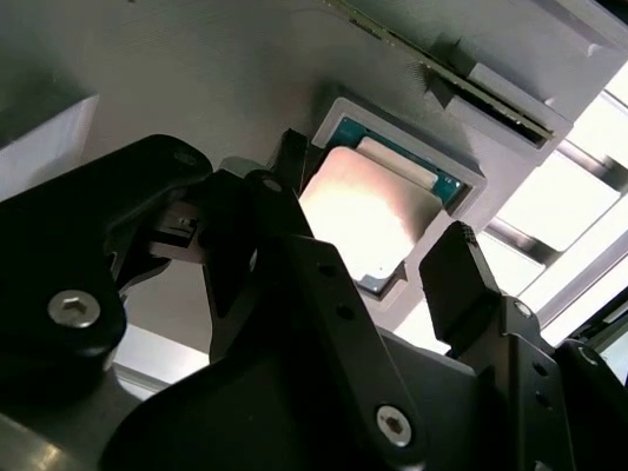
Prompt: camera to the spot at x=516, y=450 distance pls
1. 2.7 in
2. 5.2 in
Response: 1. 2.7 in

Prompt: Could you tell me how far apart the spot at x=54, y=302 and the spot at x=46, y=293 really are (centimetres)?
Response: 0.2 cm

